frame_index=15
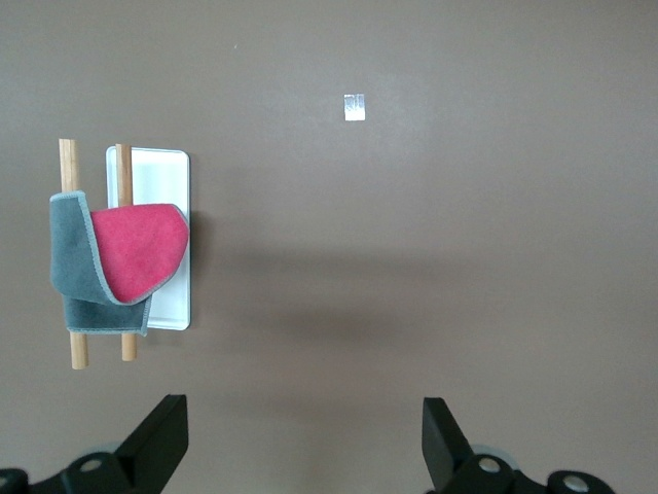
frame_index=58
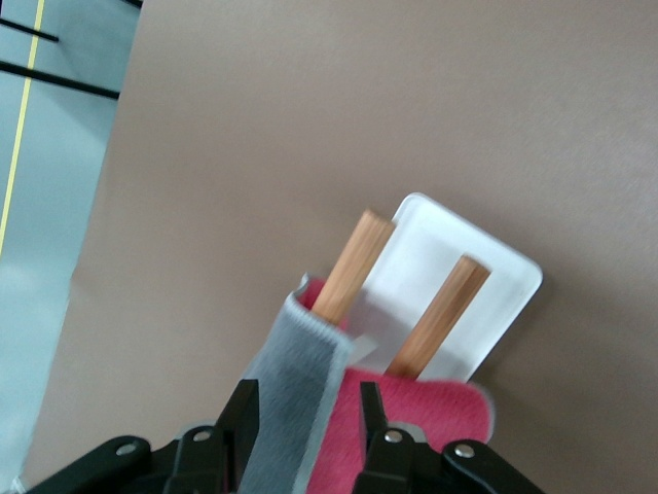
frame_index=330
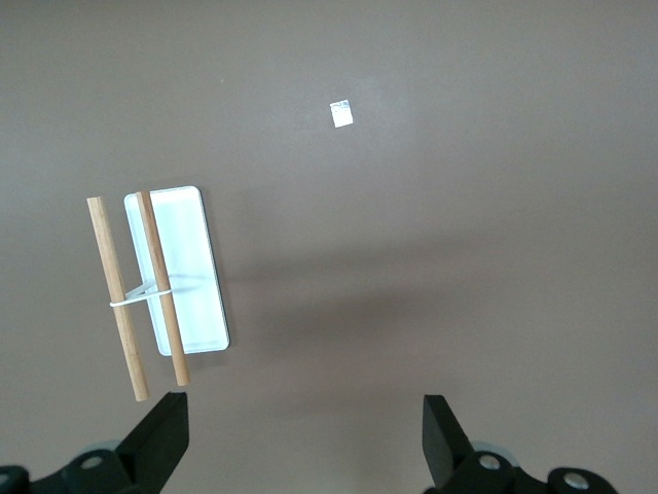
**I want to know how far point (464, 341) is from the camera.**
582 millimetres

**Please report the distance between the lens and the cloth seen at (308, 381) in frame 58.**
175 millimetres

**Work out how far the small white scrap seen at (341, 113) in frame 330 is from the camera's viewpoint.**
529 millimetres

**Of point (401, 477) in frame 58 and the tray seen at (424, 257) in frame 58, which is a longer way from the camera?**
The tray seen at (424, 257) in frame 58

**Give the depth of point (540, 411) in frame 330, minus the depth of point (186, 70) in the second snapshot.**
199 millimetres

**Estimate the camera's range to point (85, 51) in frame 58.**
1964 millimetres

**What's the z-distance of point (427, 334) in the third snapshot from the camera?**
582 millimetres

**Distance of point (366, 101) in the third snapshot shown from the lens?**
525 millimetres

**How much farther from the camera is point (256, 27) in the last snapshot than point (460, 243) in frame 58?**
238 millimetres

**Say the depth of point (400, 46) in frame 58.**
288 millimetres

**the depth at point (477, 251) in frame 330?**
557 millimetres

